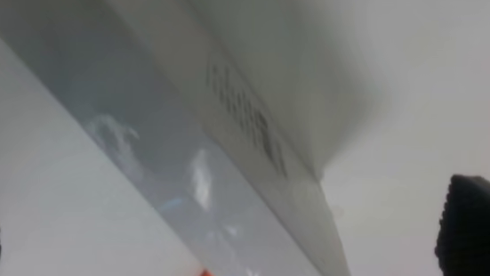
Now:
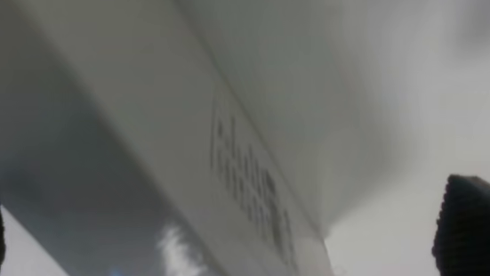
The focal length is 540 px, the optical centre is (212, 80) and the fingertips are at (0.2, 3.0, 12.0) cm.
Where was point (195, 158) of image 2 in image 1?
[194, 77]
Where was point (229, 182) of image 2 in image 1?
[224, 103]
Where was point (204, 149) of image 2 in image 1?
[201, 76]
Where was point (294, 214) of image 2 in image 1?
[288, 152]
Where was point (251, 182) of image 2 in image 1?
[243, 110]
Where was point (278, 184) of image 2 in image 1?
[270, 124]
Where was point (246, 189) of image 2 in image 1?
[239, 111]
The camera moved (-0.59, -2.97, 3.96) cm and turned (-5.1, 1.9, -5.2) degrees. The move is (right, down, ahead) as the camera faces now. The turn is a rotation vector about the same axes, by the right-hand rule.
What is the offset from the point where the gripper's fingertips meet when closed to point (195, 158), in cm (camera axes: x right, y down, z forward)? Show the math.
Match in image 1: (194, 77)
Lens distortion: small
With the camera's turn undone = (194, 77) rotated by (5.1, -1.9, 5.2) degrees = (178, 26)
Shift in y = 26 − 158 = -132 px
Pixels from centre = 26 − 80 = -54 px
Depth = (focal length × move down − pixels from centre × move ahead) ÷ shift = (540 × (-2.97) − (-54) × 3.96) ÷ (-132) = (-1603.8 − (-213.84)) ÷ (-132) = -1389.96 ÷ (-132) = 10.5 cm
Right of the camera = (x − centre x) × depth ÷ focal length = (195 − 212) × 10.5 ÷ 540 = -0.3 cm
Down from the camera = (y − centre y) × depth ÷ focal length = (158 − 80) × 10.5 ÷ 540 = 1.5 cm
Offset = (right, down, depth) − fingertips = (-0.3, 1.5, 10.5) − (0.2, 3.0, 12.0) = (-0.5, -1.5, -1.5) cm
If I closed now, would that point be between the fingertips? no
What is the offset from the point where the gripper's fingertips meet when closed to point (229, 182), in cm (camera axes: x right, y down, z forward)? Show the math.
Match in image 1: (224, 103)
Lens distortion: small
With the camera's turn undone = (224, 103) rotated by (5.1, -1.9, 5.2) degrees = (206, 55)
Shift in y = 55 − 182 = -127 px
Pixels from centre = 55 − 80 = -25 px
Depth = (focal length × move down − pixels from centre × move ahead) ÷ shift = (540 × (-2.97) − (-25) × 3.96) ÷ (-127) = (-1603.8 − (-99)) ÷ (-127) = -1504.8 ÷ (-127) = 11.8 cm
Right of the camera = (x − centre x) × depth ÷ focal length = (229 − 212) × 11.8 ÷ 540 = 0.4 cm
Down from the camera = (y − centre y) × depth ÷ focal length = (182 − 80) × 11.8 ÷ 540 = 2.2 cm
Offset = (right, down, depth) − fingertips = (0.4, 2.2, 11.8) − (0.2, 3.0, 12.0) = (0.2, -0.8, -0.2) cm
If I closed now, would that point be between the fingertips? yes
